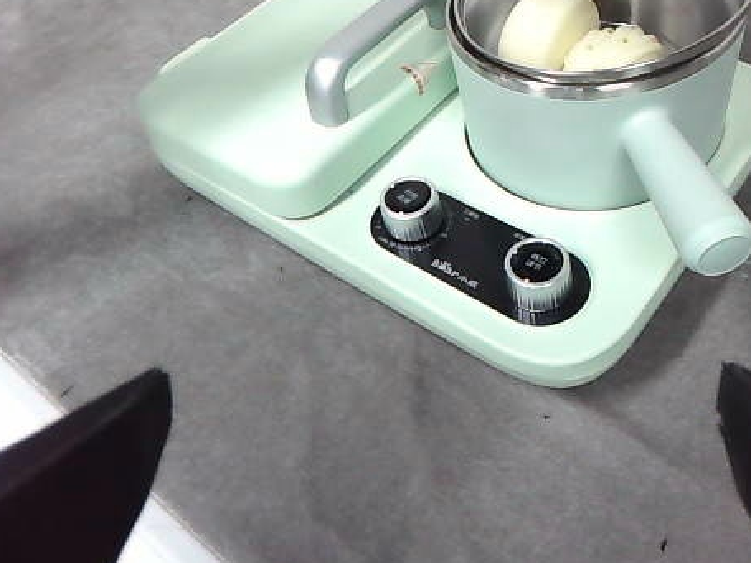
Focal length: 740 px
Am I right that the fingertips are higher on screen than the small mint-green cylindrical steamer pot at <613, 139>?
No.
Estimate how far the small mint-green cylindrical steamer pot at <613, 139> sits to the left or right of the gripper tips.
Probably 8.3 cm right.
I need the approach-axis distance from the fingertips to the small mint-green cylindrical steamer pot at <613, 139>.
24.9 cm more.
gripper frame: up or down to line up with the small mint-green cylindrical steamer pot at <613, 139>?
It's down in the gripper's frame.
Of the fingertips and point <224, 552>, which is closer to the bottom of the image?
Point <224, 552> is nearer the bottom of the image than the fingertips.
